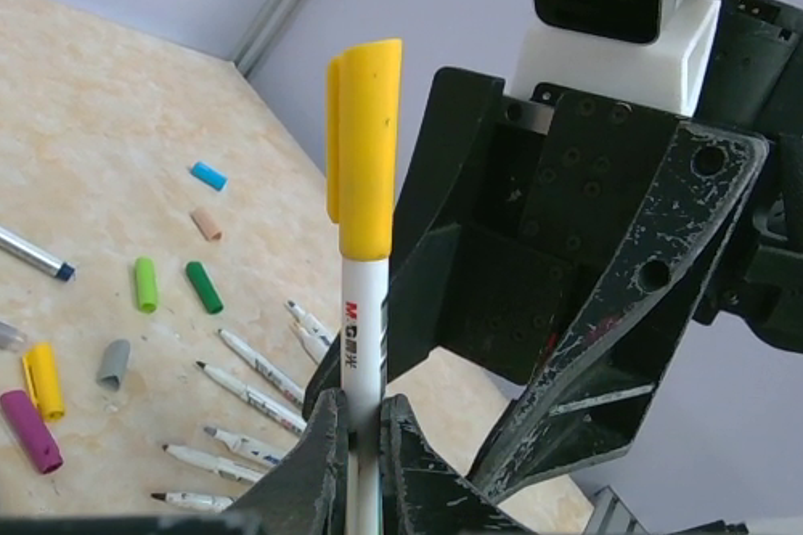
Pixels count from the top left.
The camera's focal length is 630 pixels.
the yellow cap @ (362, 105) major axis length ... 0.04 metres
